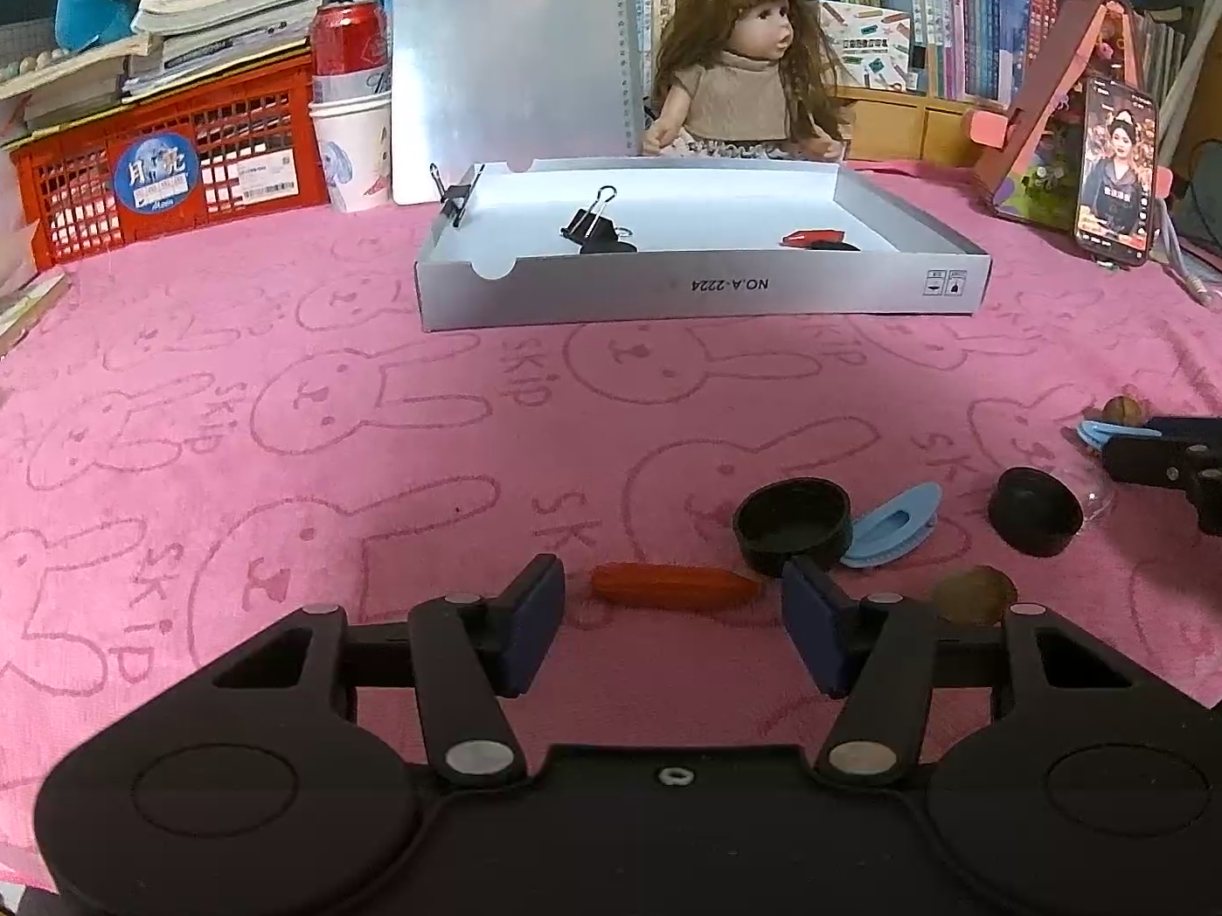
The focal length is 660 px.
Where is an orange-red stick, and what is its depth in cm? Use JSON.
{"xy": [676, 586], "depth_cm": 16.7}
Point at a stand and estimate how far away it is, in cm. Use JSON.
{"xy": [1050, 79], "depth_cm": 48.4}
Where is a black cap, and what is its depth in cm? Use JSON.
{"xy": [794, 525], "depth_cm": 18.6}
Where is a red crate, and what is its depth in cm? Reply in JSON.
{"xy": [173, 156], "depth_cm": 44.8}
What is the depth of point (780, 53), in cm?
51.5
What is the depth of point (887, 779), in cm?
5.6
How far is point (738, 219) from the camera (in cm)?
45.1
